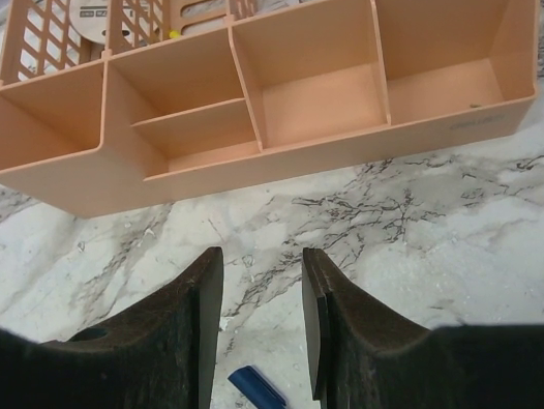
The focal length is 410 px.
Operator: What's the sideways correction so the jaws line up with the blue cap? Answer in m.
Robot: 0.006 m to the left.
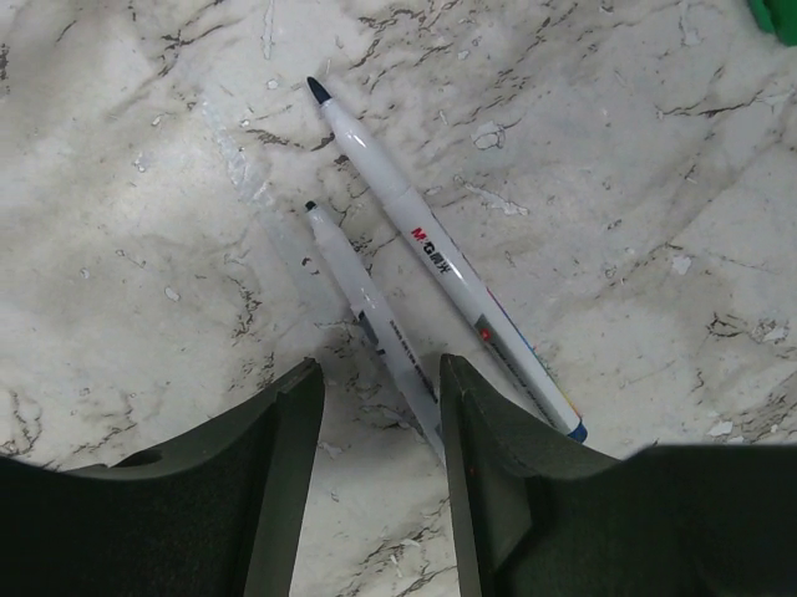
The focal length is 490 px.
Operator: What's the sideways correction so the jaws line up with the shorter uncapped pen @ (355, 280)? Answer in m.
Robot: 0.006 m to the left.
